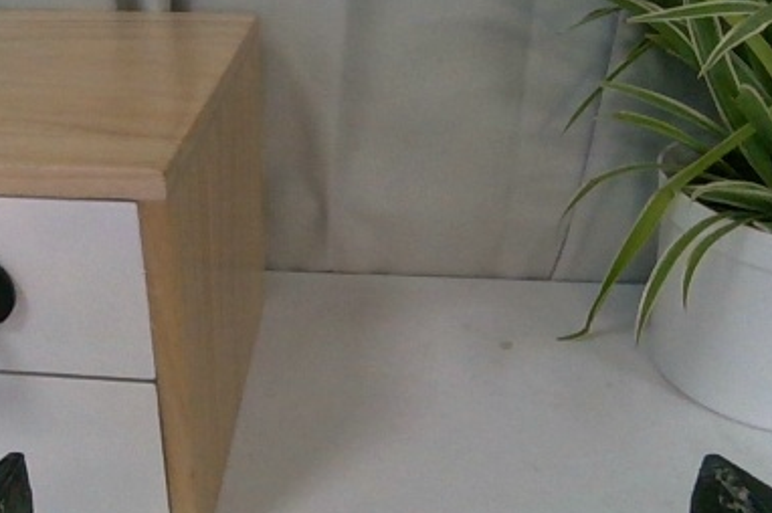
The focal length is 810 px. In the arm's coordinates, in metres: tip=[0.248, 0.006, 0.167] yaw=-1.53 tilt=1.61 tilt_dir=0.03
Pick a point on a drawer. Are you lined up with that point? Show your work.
Drawer: pixel (69, 273)
Spot straight below the gripper: below the picture
Offset right in the picture ≈ -0.088 m
Offset up in the picture ≈ 0.195 m
Picture right, in the arm's axes = (cos(yaw), sin(yaw)) = (cos(-1.53), sin(-1.53)) = (0.041, -0.999)
Picture up, in the arm's axes = (-sin(yaw), cos(yaw)) = (0.999, 0.041)
Move = offset right × picture right + offset up × picture up = -0.088 × (0.041, -0.999) + 0.195 × (0.999, 0.041) = (0.191, 0.096) m
New position = tip + move = (0.248, 0.006) + (0.191, 0.096) = (0.439, 0.102) m
Length of the move = √(0.191² + 0.096²) = 0.214 m
Lined up (within 0.02 m)? 0.214 ≥ 0.02, so no
